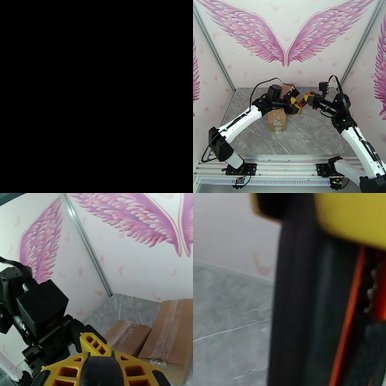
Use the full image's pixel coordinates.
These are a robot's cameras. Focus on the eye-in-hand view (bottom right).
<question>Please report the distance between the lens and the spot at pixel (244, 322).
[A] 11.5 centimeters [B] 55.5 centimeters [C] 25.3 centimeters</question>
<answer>B</answer>
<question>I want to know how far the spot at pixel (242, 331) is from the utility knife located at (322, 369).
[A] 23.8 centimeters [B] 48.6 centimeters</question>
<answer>B</answer>
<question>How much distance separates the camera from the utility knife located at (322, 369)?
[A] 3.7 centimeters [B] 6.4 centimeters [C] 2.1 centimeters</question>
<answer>B</answer>
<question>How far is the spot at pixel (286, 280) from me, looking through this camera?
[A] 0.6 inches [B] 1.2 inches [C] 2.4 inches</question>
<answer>C</answer>
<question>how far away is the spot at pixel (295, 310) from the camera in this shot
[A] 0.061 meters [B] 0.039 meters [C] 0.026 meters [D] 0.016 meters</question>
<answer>A</answer>
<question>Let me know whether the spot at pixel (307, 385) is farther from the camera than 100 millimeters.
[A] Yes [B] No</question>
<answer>B</answer>
